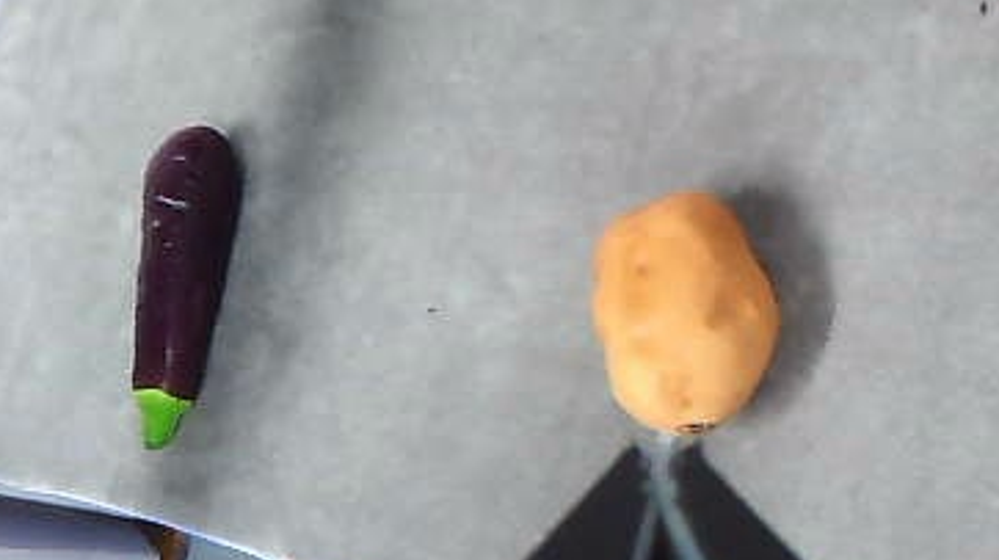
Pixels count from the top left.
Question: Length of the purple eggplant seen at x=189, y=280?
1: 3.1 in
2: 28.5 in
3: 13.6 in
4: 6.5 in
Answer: 4: 6.5 in

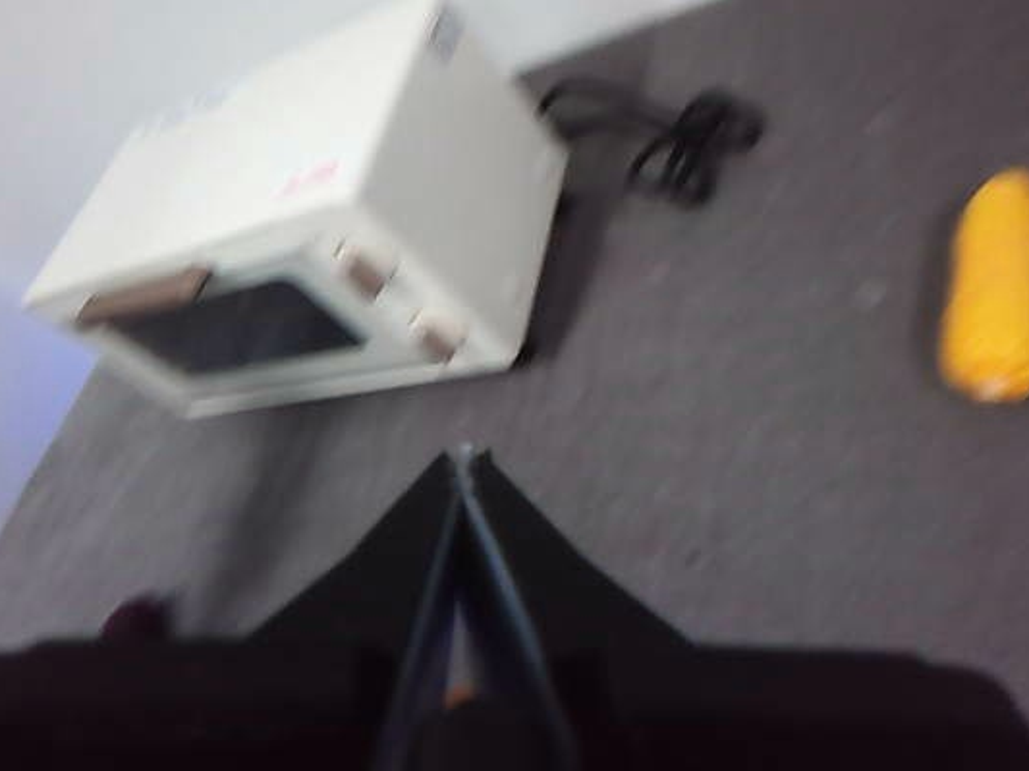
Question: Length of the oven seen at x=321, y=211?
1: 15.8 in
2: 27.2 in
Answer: 1: 15.8 in

